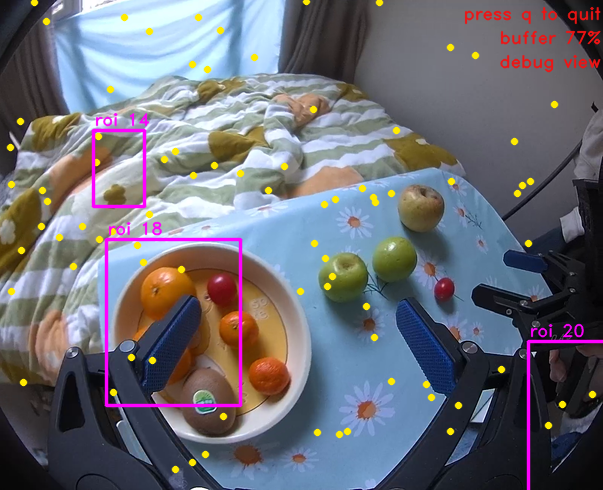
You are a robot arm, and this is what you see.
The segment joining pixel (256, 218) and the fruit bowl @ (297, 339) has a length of 6.5 inches.
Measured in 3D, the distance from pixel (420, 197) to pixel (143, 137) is 30.7 inches.
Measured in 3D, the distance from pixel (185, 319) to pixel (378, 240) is 10.6 inches.
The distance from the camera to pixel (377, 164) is 24.2 inches.
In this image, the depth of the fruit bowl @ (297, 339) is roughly 7.8 inches.
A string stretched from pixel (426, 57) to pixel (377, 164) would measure 26.9 inches.
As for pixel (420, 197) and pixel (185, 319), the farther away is pixel (420, 197).
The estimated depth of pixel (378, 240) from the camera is 12.1 inches.
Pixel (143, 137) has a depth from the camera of 23.0 inches.
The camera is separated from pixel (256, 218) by 11.8 inches.
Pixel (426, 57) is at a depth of 27.7 inches.
